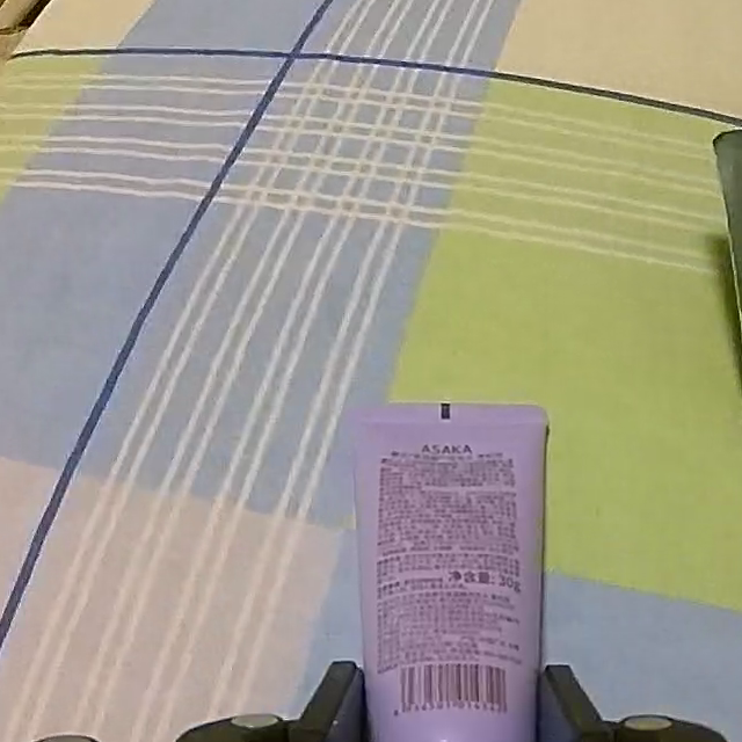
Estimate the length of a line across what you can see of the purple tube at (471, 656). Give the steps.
Physical span ≈ 2.9 cm
Endpoints: (363, 656), (542, 656)
Apparent span = 542 - 363 = 179 px
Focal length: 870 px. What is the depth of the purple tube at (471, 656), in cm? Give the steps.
Depth = focal length × physical span / apparent span = 870 × 2.9 / 179 = 14.1 cm
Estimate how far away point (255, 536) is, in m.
0.188
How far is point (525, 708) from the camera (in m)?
0.135
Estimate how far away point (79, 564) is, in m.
0.184
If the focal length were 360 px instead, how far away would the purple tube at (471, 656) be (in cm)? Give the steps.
Depth = focal length × physical span / apparent span = 360 × 2.9 / 179 = 5.8 cm
